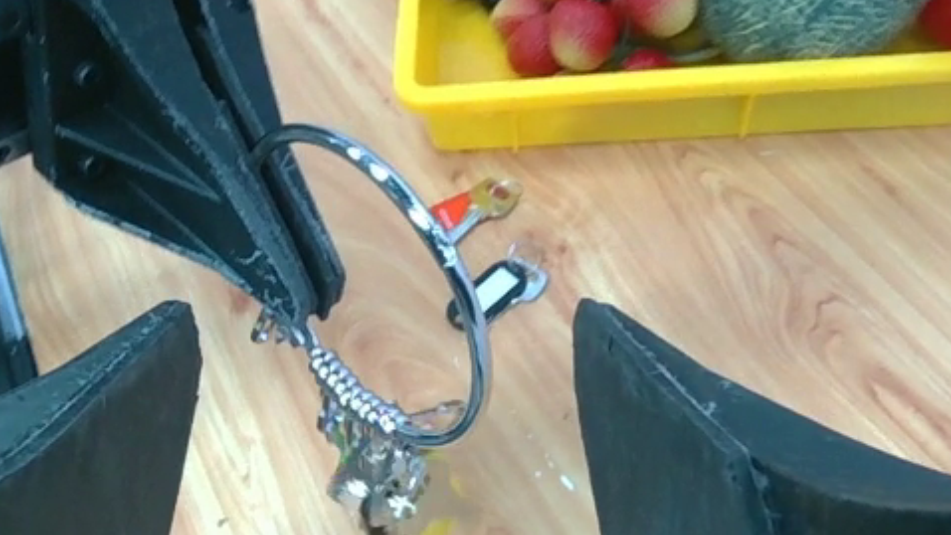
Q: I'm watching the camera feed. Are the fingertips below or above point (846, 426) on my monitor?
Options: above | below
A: above
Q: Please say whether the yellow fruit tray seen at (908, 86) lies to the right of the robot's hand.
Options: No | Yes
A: Yes
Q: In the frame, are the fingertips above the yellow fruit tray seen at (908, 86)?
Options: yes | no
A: no
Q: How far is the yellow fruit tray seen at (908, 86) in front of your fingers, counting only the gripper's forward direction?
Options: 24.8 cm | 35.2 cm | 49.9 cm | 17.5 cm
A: 24.8 cm
